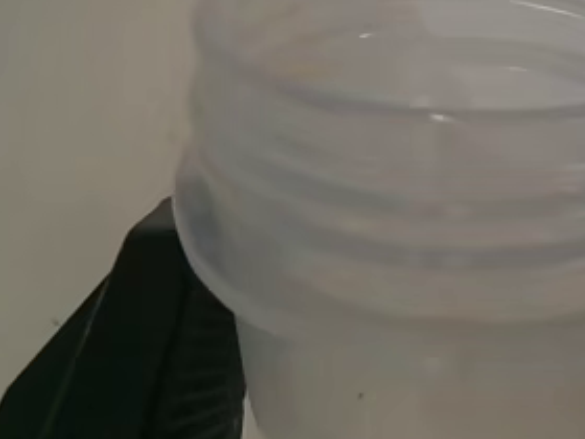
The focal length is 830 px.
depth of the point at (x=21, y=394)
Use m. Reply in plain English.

Looks like 0.067 metres.

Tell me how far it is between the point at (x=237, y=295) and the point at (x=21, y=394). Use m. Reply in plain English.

~0.018 metres

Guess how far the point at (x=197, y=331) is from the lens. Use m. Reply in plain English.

Approximately 0.069 metres.

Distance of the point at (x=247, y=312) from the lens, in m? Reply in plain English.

I'd estimate 0.071 metres.

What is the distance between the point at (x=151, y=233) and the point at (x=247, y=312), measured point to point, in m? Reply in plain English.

Estimated: 0.011 metres.

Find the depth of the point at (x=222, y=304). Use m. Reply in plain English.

Around 0.072 metres.

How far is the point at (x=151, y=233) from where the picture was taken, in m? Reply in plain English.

That's 0.075 metres.

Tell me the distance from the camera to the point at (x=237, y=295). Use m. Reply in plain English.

The depth is 0.071 metres.

